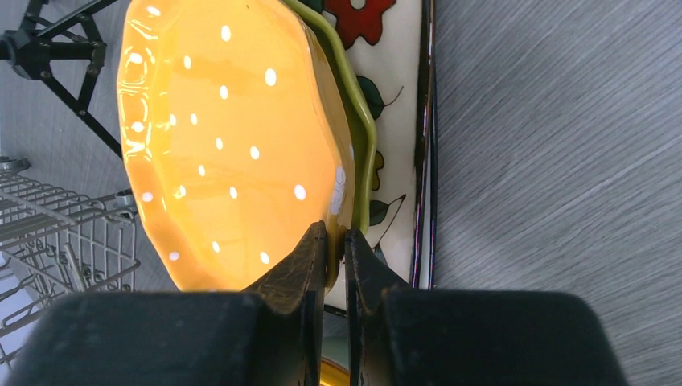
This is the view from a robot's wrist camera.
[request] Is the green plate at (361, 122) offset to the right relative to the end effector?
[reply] Yes.
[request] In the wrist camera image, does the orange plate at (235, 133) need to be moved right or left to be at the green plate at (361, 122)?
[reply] Right.
